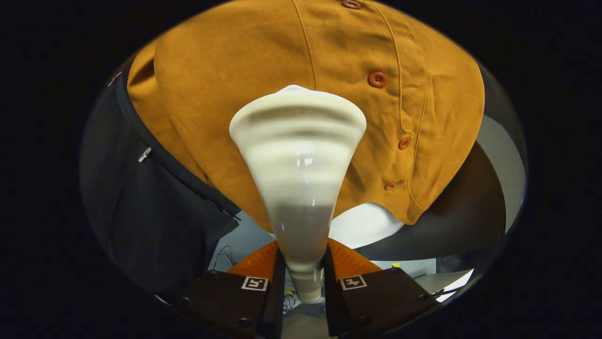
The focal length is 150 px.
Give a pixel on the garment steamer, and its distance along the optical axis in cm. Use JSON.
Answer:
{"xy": [297, 155], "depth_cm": 9.9}

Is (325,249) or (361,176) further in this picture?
(361,176)

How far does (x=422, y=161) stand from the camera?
0.145 meters

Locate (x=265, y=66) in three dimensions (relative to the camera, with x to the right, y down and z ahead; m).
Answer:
(-0.027, -0.087, 0.078)

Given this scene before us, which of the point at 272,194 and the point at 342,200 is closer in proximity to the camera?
the point at 272,194

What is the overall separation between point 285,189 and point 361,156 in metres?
0.086

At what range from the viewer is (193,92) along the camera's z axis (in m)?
0.077

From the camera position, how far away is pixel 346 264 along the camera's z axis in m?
0.088

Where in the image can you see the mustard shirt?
[235,61]

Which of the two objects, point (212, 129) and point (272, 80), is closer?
point (272, 80)

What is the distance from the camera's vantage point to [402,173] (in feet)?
0.516

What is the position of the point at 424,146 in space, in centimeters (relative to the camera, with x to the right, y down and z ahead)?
(13.3, -3.8, 12.9)

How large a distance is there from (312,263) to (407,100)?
17.5 centimetres

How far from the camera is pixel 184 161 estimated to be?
145mm

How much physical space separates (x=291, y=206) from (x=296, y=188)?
0.050 ft

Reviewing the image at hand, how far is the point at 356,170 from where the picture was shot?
0.156 m

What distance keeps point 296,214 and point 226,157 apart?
0.093 metres

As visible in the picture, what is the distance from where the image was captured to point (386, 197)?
0.631 feet

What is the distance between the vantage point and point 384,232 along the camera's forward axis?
0.277 meters
